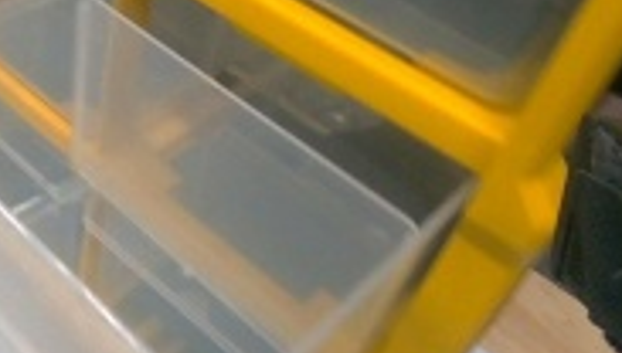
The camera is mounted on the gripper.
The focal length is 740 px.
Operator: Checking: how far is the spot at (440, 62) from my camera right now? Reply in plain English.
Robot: Depth: 17.4 cm.
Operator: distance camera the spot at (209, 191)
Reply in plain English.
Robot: 21.4 cm from the camera.
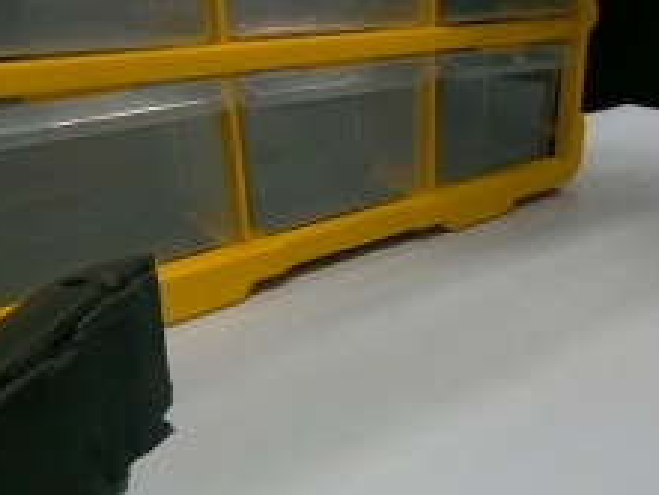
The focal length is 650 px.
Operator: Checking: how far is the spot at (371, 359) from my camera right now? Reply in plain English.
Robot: Depth: 27.5 cm.
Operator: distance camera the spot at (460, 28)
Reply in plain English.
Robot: 35.7 cm from the camera.
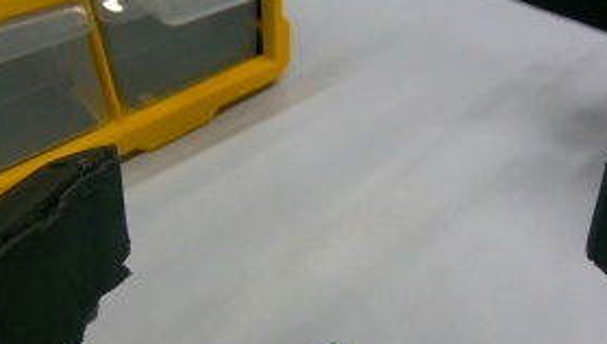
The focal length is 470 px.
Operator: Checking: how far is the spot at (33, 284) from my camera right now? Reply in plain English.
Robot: Depth: 6.8 cm.
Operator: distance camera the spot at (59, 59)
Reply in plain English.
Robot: 25.2 cm from the camera.
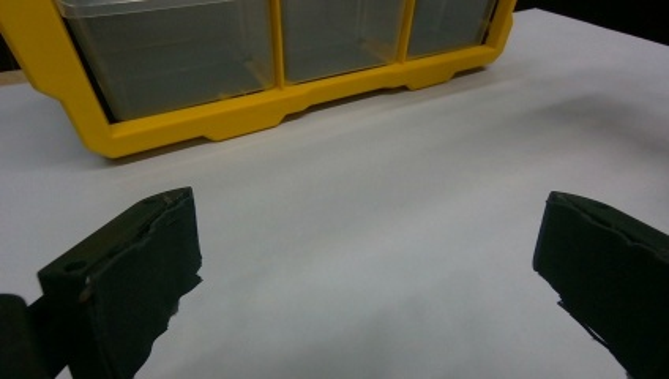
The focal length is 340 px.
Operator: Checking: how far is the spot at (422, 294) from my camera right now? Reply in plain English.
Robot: Depth: 16.6 cm.
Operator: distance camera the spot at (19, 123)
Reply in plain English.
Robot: 25.9 cm from the camera.
